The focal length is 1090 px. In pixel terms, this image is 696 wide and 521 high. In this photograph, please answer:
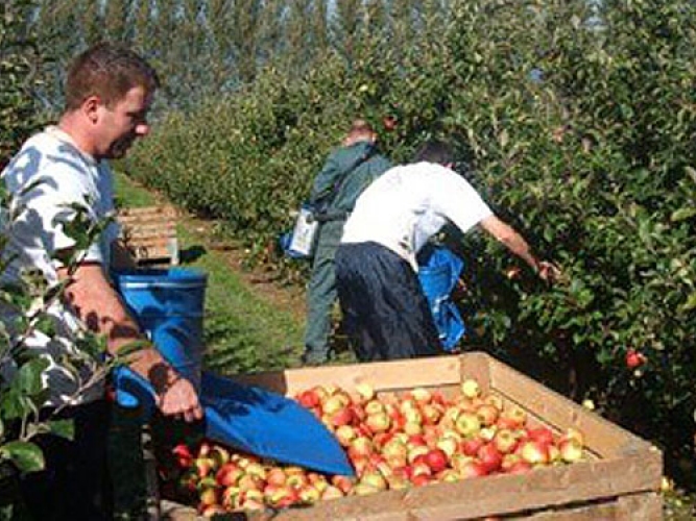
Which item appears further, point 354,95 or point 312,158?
point 312,158

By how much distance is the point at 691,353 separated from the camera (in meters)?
4.14

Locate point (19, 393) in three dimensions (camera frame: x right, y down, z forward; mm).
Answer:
(-484, 196, 1596)

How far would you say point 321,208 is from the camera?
26.8 feet

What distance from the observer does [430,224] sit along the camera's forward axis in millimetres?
5289

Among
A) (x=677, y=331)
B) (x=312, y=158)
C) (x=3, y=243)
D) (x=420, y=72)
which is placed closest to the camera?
(x=3, y=243)

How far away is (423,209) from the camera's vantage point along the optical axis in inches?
203

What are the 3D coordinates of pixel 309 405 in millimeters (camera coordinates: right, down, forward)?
(-156, 586, 4370)

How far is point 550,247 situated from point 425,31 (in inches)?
122

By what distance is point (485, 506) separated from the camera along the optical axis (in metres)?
3.08

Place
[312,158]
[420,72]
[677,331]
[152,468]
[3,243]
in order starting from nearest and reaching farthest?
[3,243] < [152,468] < [677,331] < [420,72] < [312,158]

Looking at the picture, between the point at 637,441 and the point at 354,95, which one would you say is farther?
the point at 354,95

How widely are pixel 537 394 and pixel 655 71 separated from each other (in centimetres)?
164

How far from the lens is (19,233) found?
270 centimetres

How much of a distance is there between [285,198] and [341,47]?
1.83 metres

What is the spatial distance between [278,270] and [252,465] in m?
9.89

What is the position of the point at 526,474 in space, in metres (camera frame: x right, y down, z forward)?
(0.51, 0.62, 3.14)

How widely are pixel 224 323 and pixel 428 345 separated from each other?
526cm

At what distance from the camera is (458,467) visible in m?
3.89

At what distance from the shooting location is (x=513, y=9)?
20.2ft

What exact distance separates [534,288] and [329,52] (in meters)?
8.42

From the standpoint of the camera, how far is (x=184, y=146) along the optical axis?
2243 cm

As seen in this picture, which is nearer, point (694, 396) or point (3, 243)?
point (3, 243)
